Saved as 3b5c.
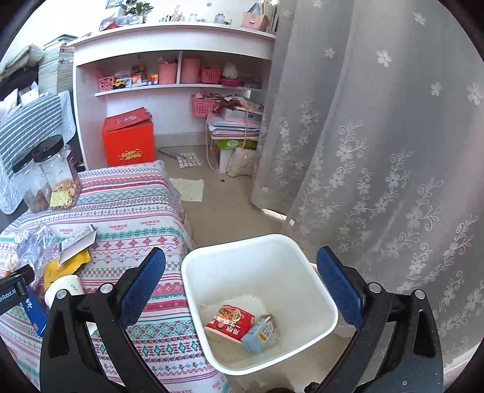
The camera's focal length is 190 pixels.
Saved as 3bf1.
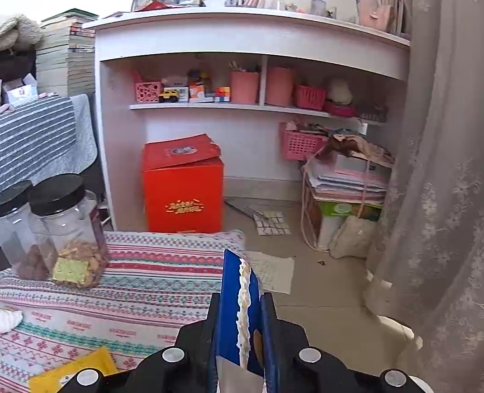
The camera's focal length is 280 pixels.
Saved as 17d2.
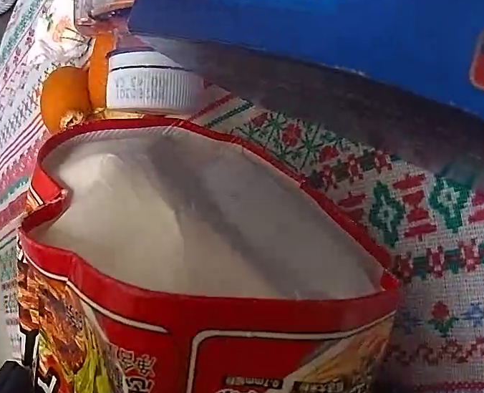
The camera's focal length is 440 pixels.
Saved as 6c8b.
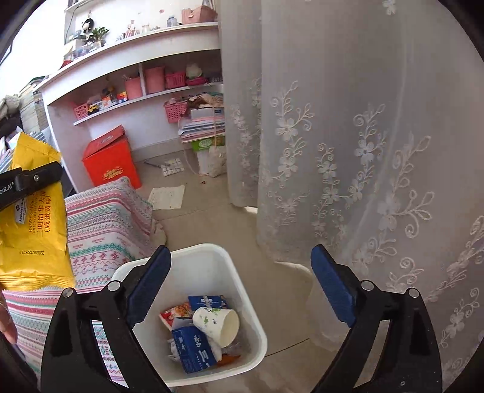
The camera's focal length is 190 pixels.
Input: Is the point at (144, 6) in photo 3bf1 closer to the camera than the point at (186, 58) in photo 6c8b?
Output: yes
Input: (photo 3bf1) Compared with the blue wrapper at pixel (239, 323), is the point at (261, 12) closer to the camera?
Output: no
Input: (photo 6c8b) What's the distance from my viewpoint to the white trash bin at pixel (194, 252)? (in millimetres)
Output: 306 mm
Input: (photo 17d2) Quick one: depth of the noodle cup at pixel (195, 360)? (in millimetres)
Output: 66 mm
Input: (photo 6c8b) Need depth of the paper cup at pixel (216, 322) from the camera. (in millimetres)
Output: 276 mm
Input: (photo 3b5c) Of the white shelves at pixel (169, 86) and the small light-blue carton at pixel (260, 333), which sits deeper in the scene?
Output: the white shelves
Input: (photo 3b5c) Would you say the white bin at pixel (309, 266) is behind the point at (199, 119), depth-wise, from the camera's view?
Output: no
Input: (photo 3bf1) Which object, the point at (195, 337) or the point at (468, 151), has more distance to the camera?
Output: the point at (468, 151)
